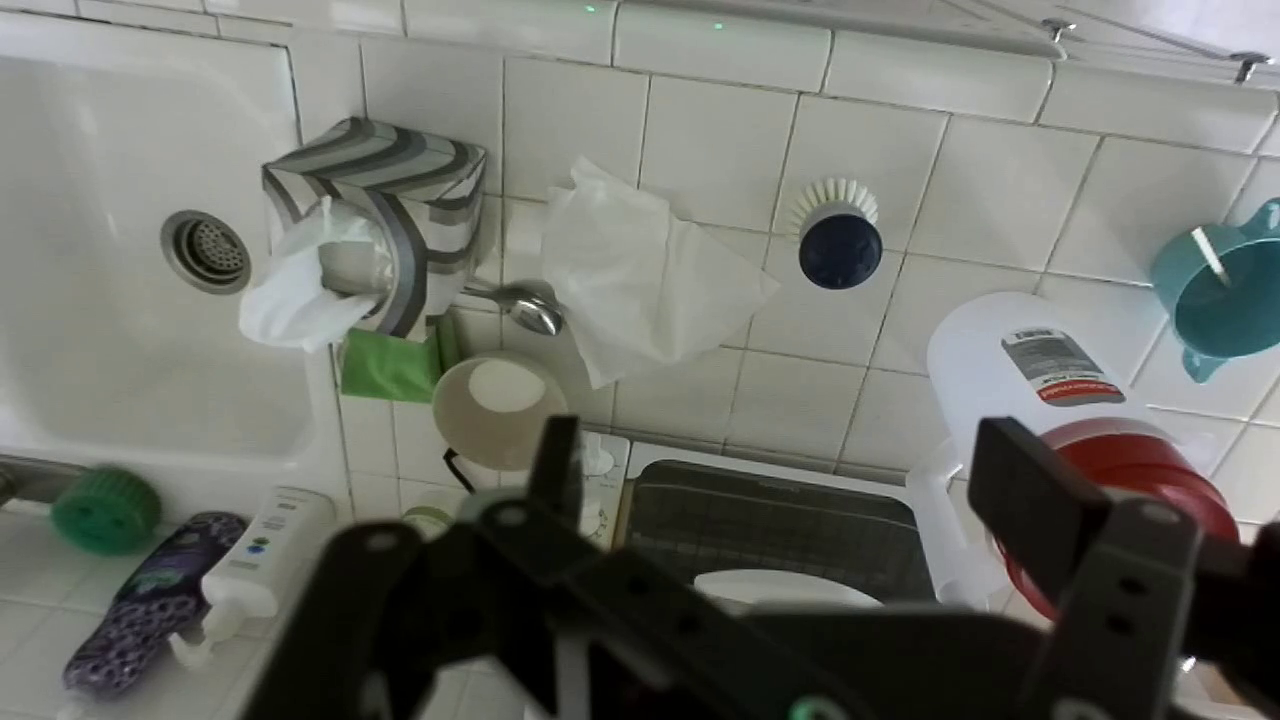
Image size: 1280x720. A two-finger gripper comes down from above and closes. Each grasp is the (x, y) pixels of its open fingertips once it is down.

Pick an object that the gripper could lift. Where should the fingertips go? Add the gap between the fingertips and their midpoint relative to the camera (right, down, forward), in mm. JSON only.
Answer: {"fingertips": [[785, 258], [890, 223]], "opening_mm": 80, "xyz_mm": [147, -91, 555]}

